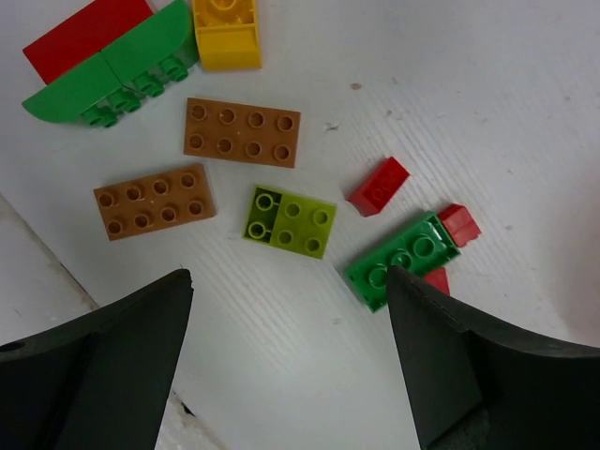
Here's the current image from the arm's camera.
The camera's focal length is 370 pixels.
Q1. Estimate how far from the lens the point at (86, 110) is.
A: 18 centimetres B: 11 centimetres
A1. A

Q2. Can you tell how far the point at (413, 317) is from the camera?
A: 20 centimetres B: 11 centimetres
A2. B

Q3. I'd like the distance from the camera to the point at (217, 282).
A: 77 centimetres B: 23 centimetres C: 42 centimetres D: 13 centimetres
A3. B

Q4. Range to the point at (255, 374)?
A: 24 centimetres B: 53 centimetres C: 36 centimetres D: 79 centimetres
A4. A

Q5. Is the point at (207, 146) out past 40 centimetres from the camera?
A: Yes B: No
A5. B

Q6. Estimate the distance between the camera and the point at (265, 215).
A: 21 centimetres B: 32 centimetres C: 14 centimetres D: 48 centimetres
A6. A

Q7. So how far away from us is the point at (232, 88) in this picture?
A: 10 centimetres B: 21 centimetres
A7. B

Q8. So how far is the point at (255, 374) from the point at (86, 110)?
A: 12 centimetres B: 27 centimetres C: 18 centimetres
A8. C

